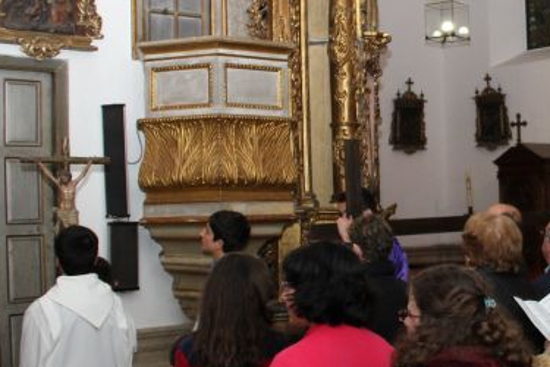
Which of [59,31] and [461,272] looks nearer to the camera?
[461,272]

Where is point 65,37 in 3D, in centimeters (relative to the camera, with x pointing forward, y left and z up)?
(771, 159, 111)

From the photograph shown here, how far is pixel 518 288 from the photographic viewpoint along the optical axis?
13.6ft

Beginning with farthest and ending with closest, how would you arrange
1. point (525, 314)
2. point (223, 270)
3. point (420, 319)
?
point (525, 314) → point (223, 270) → point (420, 319)

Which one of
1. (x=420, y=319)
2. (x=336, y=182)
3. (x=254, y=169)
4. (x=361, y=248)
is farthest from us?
(x=336, y=182)

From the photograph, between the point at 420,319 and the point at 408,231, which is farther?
the point at 408,231

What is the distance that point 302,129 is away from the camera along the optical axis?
9.16 meters

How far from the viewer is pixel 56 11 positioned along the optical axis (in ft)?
25.3

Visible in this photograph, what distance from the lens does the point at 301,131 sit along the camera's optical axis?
9146 mm

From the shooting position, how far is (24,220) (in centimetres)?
761

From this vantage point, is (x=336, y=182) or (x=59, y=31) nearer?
(x=59, y=31)

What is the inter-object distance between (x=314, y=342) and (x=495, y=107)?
44.5ft

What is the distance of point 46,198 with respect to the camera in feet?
25.3

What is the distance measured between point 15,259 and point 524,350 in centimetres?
574

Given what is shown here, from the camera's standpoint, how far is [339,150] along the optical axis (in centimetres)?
926

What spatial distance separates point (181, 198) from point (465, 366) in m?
5.24

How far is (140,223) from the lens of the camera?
307 inches

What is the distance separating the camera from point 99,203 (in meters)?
7.82

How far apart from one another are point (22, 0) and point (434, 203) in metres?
10.1

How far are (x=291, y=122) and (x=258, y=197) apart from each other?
0.64 meters

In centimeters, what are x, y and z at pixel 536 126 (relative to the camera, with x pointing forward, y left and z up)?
(1533, -409, 89)

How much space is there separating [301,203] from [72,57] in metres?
2.34

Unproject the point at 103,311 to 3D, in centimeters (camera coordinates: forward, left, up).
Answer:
(449, 76, -57)
